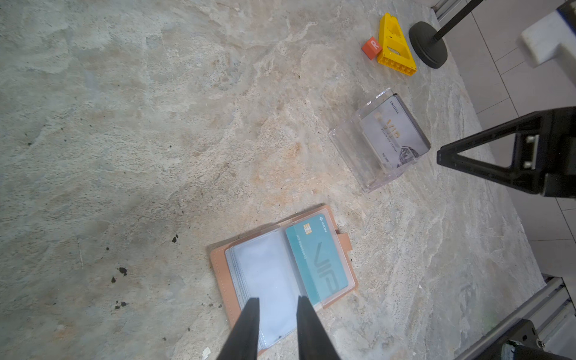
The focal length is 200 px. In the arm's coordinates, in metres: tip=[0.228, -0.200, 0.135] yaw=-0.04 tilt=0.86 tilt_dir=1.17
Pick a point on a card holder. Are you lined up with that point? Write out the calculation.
Card holder: at (265, 280)
Spot straight below the gripper: (236, 282)
Error right in the picture ≈ 0.029 m
Error up in the picture ≈ 0.001 m
Picture right, in the arm's axes = (cos(yaw), sin(yaw)) = (cos(-0.04), sin(-0.04)) = (0.999, -0.040)
Picture up, in the arm's axes = (-sin(yaw), cos(yaw)) = (0.040, 0.999)
Move = error right · picture right + error up · picture up = 0.029 · (0.999, -0.040) + 0.001 · (0.040, 0.999) = (0.029, 0.000) m
New position = tip + move = (0.228, -0.200) + (0.029, 0.000) = (0.257, -0.200) m
Distance to move = √(0.029² + 0.000²) = 0.029 m
Lined up (within 0.02 m)? 0.029 ≥ 0.02, so no
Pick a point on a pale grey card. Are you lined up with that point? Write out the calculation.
Pale grey card: at (392, 134)
Spot straight below the gripper: (236, 282)
Error right in the picture ≈ 0.202 m
Error up in the picture ≈ 0.176 m
Picture right, in the arm's axes = (cos(yaw), sin(yaw)) = (cos(-0.04), sin(-0.04)) = (0.999, -0.040)
Picture up, in the arm's axes = (-sin(yaw), cos(yaw)) = (0.040, 0.999)
Move = error right · picture right + error up · picture up = 0.202 · (0.999, -0.040) + 0.176 · (0.040, 0.999) = (0.209, 0.168) m
New position = tip + move = (0.228, -0.200) + (0.209, 0.168) = (0.437, -0.032) m
Distance to move = √(0.209² + 0.168²) = 0.268 m
Lined up (within 0.02 m)? 0.268 ≥ 0.02, so no
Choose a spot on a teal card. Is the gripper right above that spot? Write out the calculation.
Teal card: at (318, 258)
Spot straight below the gripper: (236, 282)
Error right in the picture ≈ 0.093 m
Error up in the picture ≈ 0.021 m
Picture right, in the arm's axes = (cos(yaw), sin(yaw)) = (cos(-0.04), sin(-0.04)) = (0.999, -0.040)
Picture up, in the arm's axes = (-sin(yaw), cos(yaw)) = (0.040, 0.999)
Move = error right · picture right + error up · picture up = 0.093 · (0.999, -0.040) + 0.021 · (0.040, 0.999) = (0.094, 0.017) m
New position = tip + move = (0.228, -0.200) + (0.094, 0.017) = (0.322, -0.183) m
Distance to move = √(0.094² + 0.017²) = 0.096 m
Lined up (within 0.02 m)? 0.096 ≥ 0.02, so no
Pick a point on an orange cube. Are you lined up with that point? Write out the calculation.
Orange cube: at (372, 47)
Spot straight below the gripper: (236, 282)
Error right in the picture ≈ 0.228 m
Error up in the picture ≈ 0.374 m
Picture right, in the arm's axes = (cos(yaw), sin(yaw)) = (cos(-0.04), sin(-0.04)) = (0.999, -0.040)
Picture up, in the arm's axes = (-sin(yaw), cos(yaw)) = (0.040, 0.999)
Move = error right · picture right + error up · picture up = 0.228 · (0.999, -0.040) + 0.374 · (0.040, 0.999) = (0.243, 0.365) m
New position = tip + move = (0.228, -0.200) + (0.243, 0.365) = (0.471, 0.165) m
Distance to move = √(0.243² + 0.365²) = 0.438 m
Lined up (within 0.02 m)? 0.438 ≥ 0.02, so no
